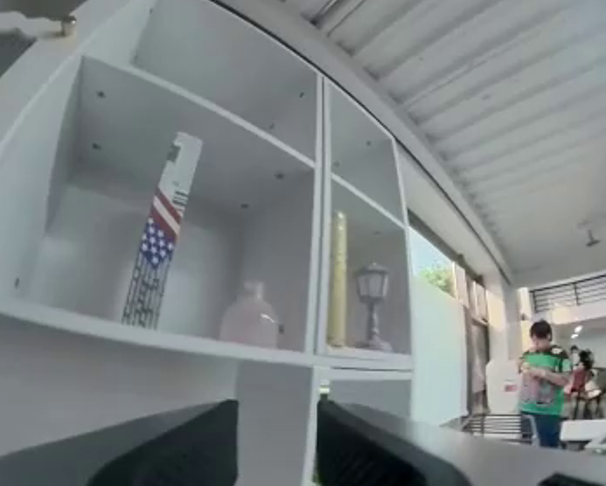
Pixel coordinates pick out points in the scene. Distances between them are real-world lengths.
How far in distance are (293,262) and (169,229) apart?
7.81 inches

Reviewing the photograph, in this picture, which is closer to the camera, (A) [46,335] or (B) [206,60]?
(A) [46,335]

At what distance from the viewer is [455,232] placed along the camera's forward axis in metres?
2.611

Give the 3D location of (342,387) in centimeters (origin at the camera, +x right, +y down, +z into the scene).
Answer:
(9.8, 33.4, 55.6)

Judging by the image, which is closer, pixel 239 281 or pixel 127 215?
pixel 127 215

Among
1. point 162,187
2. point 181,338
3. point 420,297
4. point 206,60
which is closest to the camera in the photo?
point 181,338

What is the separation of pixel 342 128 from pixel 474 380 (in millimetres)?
3230

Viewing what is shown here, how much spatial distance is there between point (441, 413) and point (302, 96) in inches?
101.13

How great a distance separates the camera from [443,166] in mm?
2024

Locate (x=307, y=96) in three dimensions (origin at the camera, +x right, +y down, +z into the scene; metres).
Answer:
(0.015, -0.340, 0.583)

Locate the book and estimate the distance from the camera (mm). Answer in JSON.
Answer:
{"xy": [159, 236], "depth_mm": 254}

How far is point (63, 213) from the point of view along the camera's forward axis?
14.00 inches

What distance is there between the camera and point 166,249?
254 mm

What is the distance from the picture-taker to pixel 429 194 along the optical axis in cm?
210.4

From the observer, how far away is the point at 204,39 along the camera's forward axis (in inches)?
19.40

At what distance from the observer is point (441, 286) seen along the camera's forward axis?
2.503m

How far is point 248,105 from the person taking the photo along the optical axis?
2.167ft

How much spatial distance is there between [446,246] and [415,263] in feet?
3.069
